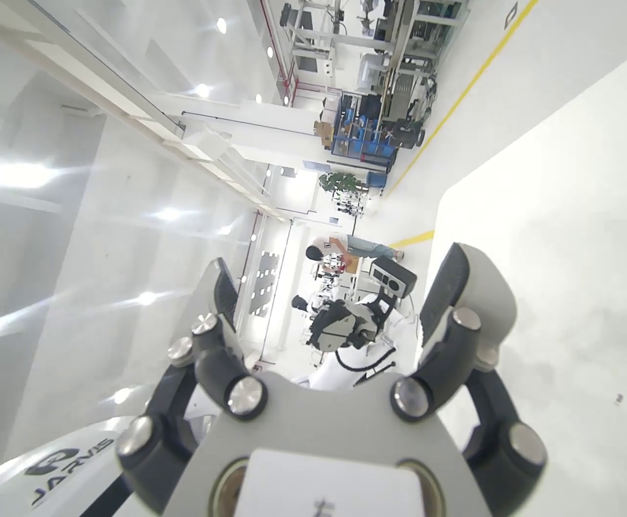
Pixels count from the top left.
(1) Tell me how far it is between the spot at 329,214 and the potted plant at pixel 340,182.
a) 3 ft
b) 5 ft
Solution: b
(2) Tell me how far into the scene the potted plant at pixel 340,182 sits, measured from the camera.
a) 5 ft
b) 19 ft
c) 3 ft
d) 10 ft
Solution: b
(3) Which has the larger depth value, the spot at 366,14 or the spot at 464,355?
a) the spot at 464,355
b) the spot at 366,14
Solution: b
